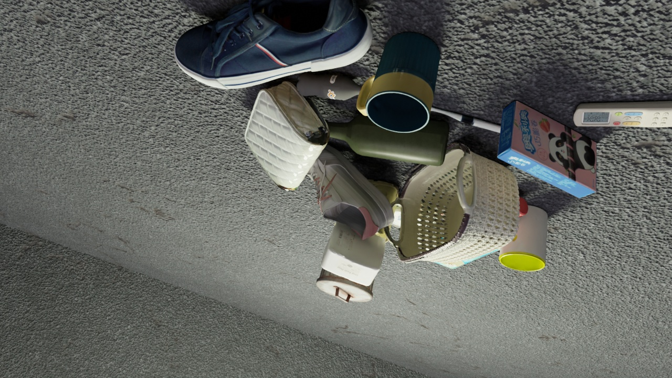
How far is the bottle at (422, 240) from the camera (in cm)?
111.3
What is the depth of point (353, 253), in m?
0.902
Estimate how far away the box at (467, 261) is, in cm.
112.3
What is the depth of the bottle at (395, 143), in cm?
79.0
